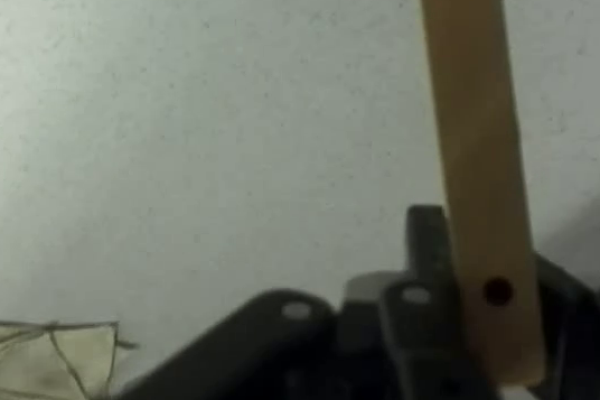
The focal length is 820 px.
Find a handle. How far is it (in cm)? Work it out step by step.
Location: (463, 8)
Endpoints: (429, 72), (511, 62)
Apparent span = √((511 − 429)² + (72 − 62)²) = 83 px
Actual span ≈ 1.2 cm
Depth = focal length × actual span ÷ apparent span = 820 × 1.2 ÷ 83 = 11.9 cm
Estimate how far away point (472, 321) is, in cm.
12.9
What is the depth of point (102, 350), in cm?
56.8
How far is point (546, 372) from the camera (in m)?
0.129
